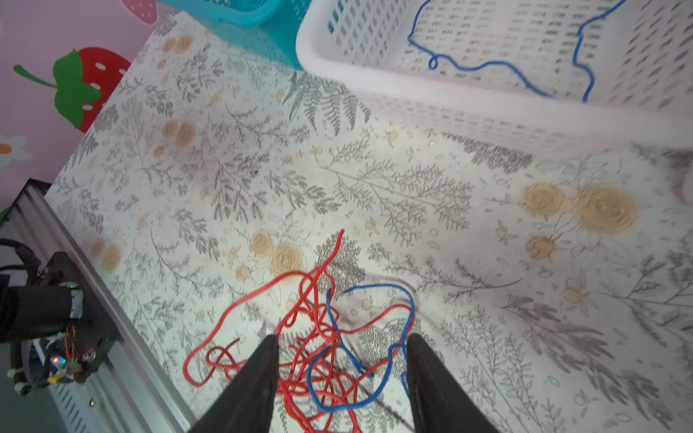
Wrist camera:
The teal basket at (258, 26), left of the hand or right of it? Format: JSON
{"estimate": "left"}

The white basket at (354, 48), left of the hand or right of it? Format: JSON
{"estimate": "right"}

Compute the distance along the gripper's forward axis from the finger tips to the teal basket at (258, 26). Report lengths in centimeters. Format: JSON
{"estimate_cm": 21}

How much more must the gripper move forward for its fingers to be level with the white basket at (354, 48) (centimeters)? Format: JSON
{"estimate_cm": 22}

